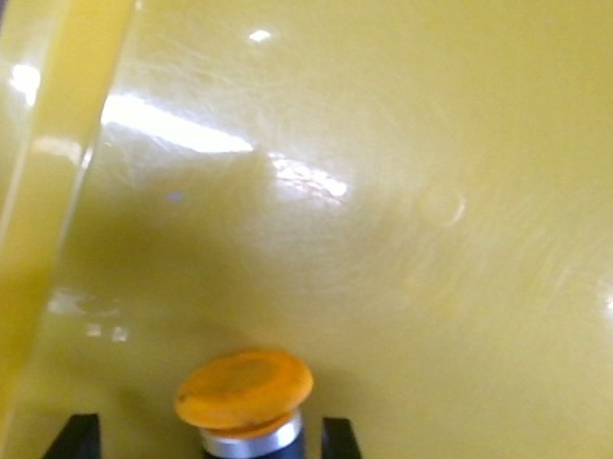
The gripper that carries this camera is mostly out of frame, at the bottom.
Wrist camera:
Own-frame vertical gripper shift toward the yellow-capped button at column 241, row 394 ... up
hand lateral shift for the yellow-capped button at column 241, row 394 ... right by 0.7 cm
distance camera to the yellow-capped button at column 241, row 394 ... 16.3 cm
